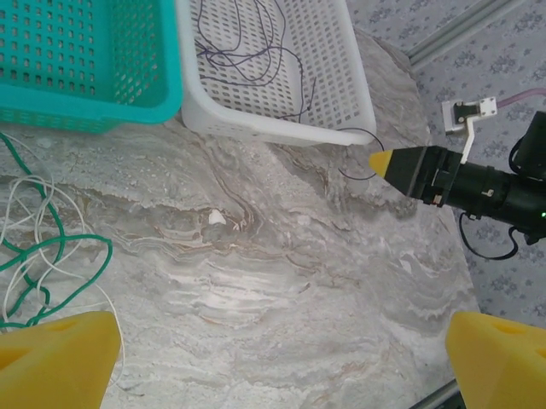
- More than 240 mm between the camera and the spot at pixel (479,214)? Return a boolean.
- True
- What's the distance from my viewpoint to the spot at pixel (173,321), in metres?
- 0.324 m.
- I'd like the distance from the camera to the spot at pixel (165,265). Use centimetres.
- 33.4 cm.
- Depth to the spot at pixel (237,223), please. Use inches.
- 15.7 in.
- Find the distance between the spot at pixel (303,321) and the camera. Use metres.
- 0.416 m.
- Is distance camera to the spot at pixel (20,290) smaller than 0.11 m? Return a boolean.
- False
